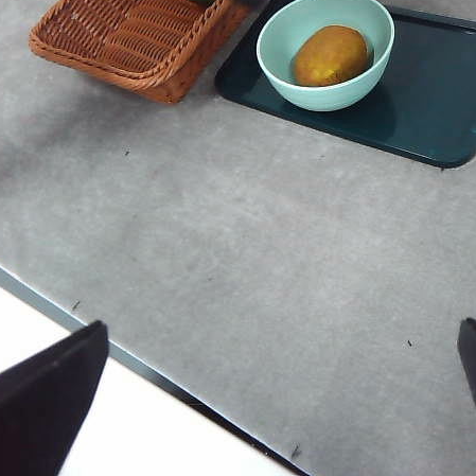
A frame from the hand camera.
Quick one: is the mint-green bowl under 0.3 m wide? Answer yes or no. Yes.
Tell me: the tray at pixel (428, 112) or the wicker basket, which is nearer the camera? The tray.
Camera-to-mint-green bowl range (metres)? 0.450 m.
